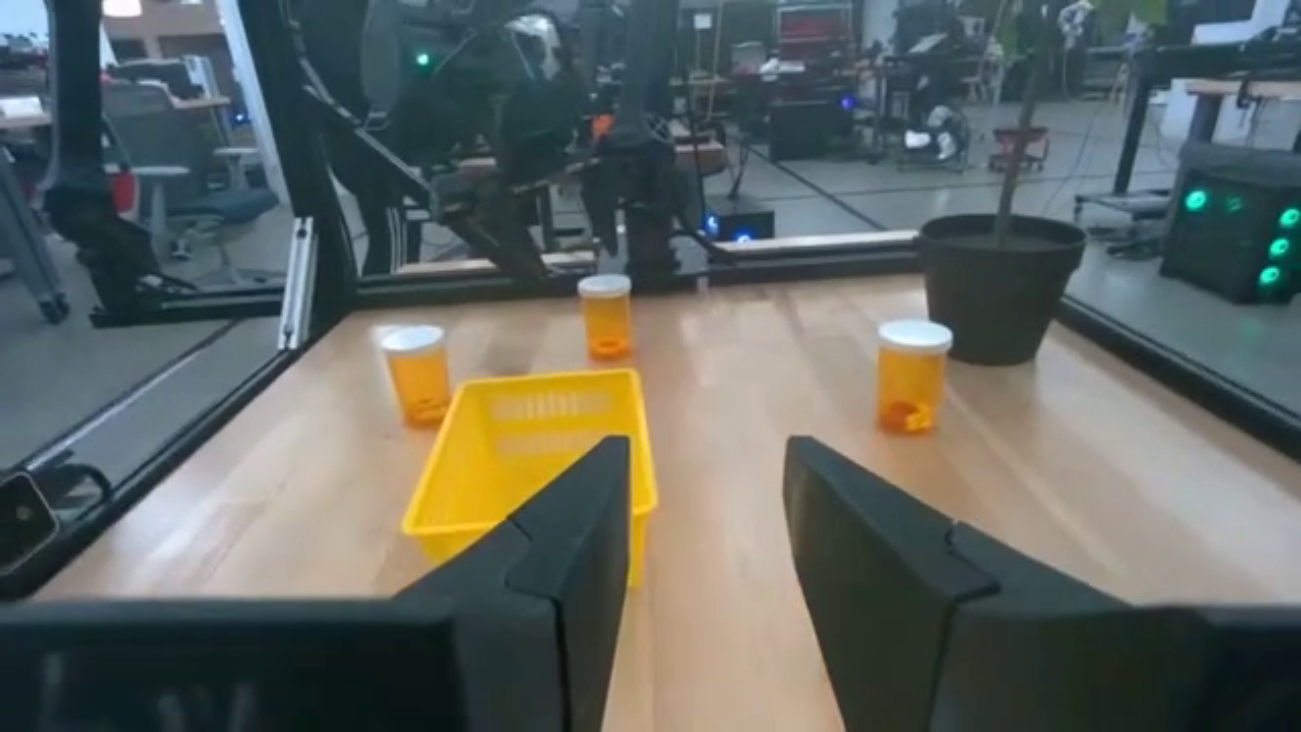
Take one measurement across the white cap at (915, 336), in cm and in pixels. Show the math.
Physical span ≈ 4.5 cm
Opposite edges: (879, 336), (952, 336)
Apparent span = 952 - 879 = 73 px
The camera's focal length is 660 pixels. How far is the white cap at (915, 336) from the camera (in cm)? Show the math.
Distance from the camera = focal length * physical span / apparent span = 660 * 4.5 / 73 = 40.7 cm
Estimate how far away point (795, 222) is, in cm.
336.6
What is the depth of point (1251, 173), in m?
2.951
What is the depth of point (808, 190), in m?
3.882
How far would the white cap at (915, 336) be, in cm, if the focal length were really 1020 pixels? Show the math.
Distance from the camera = focal length * physical span / apparent span = 1020 * 4.5 / 73 = 62.9 cm
